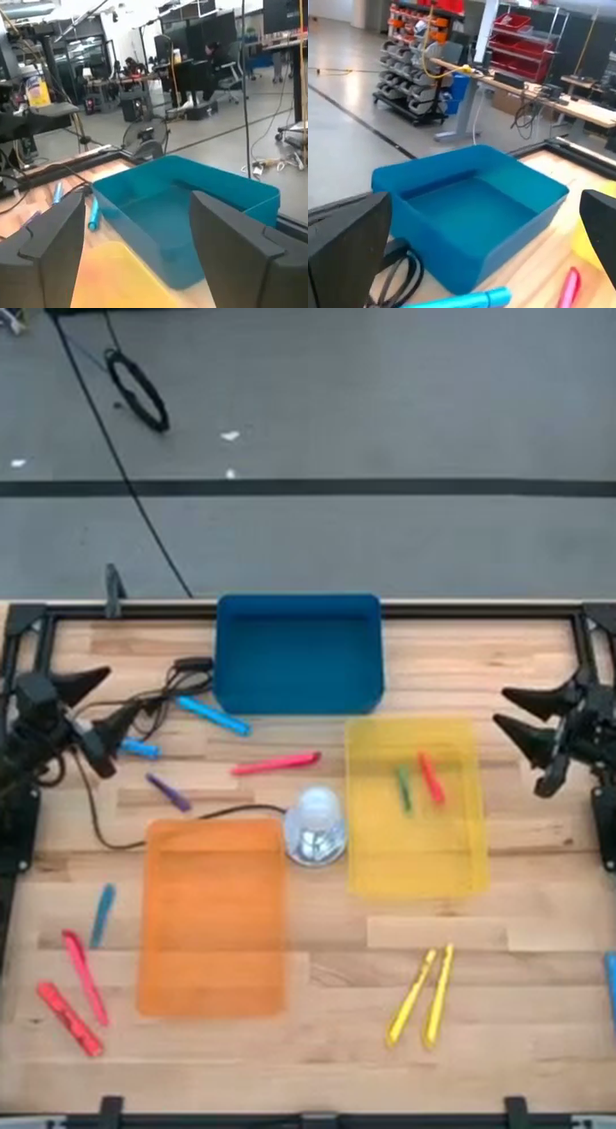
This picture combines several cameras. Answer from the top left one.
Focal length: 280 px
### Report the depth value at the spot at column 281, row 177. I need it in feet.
around 8.0 ft

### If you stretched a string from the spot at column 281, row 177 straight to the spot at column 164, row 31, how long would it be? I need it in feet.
around 11.8 ft

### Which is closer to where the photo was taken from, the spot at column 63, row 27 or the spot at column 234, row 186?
the spot at column 234, row 186

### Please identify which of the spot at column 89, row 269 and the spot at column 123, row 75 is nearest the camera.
the spot at column 89, row 269

